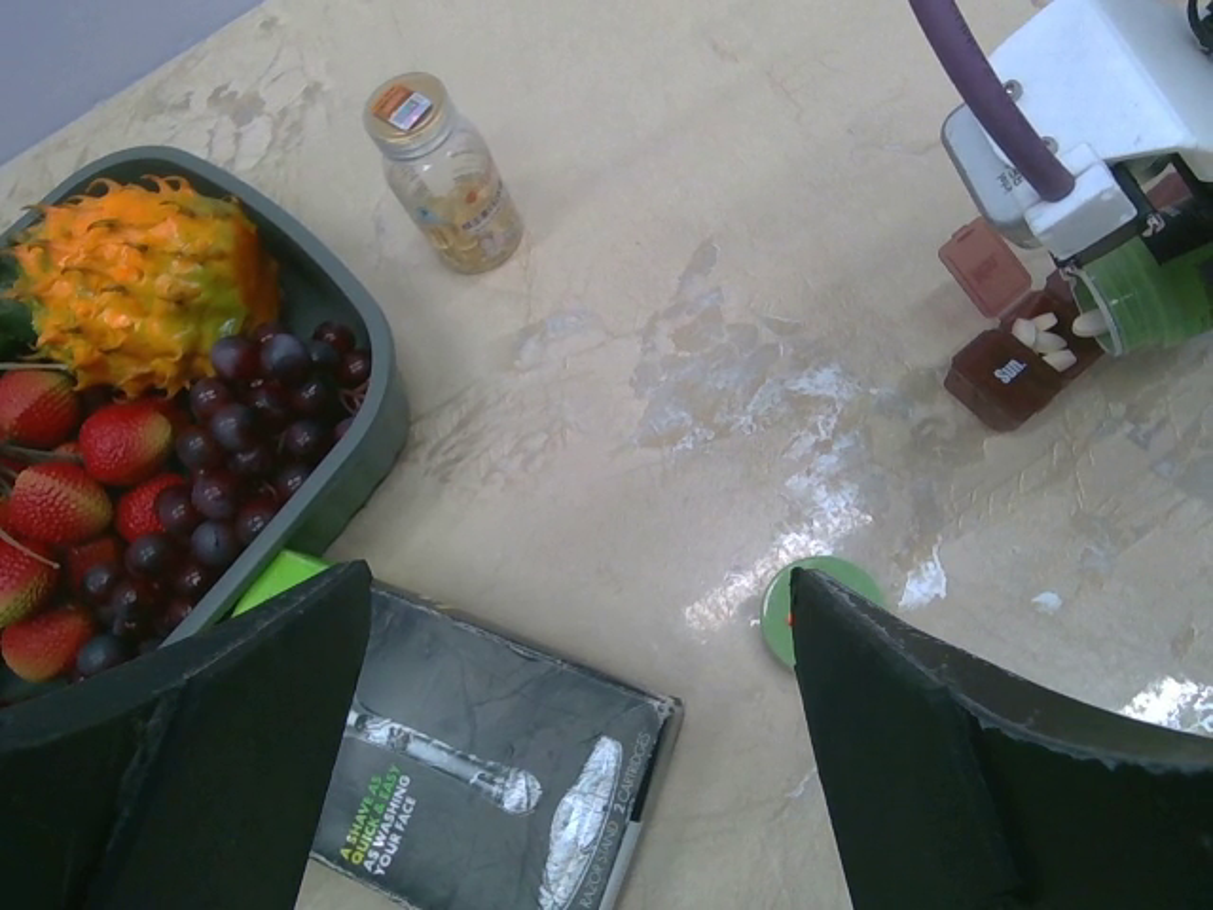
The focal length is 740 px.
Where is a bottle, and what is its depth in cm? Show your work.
Location: (440, 169)
Endpoints: (383, 86), (504, 260)
Size in pixels = √((504 - 383)² + (260 - 86)²) = 212 px
Physical size ≈ 10.0 cm
Distance from the camera = focal length × physical size / size in pixels = 740 × 10.0 / 212 = 34.9 cm
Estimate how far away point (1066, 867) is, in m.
0.060
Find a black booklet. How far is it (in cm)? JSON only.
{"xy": [499, 768], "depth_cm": 26.4}
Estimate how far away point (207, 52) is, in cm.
50.6
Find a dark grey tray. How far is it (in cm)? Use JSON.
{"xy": [361, 459], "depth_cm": 32.5}
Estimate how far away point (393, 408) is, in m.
0.335
